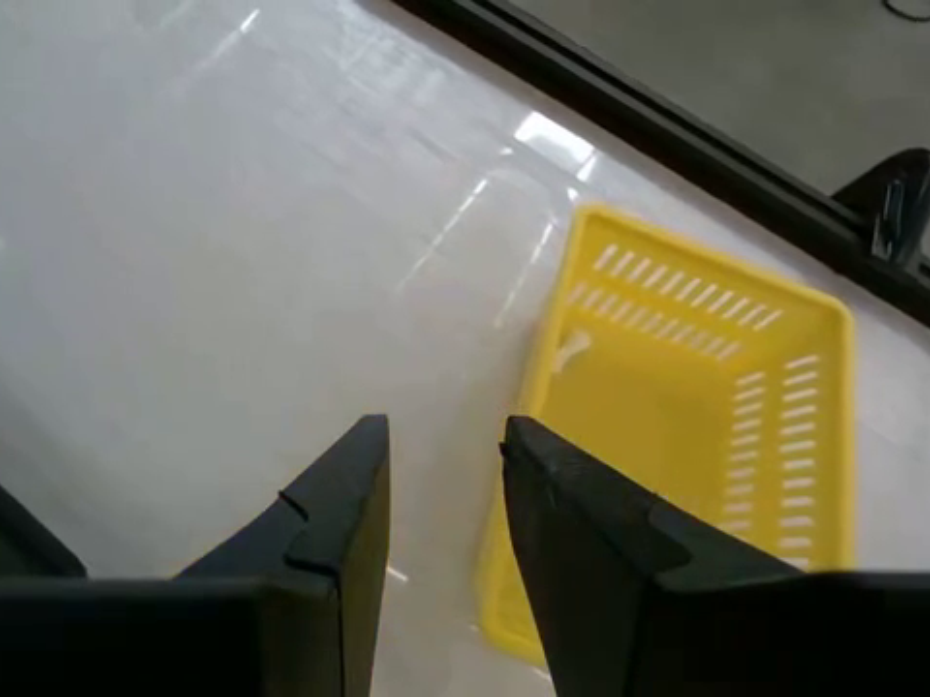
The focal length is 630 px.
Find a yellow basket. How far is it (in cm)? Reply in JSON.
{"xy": [696, 405], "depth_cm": 26.7}
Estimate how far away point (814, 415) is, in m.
0.227
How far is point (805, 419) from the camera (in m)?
0.230
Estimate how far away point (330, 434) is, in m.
0.239
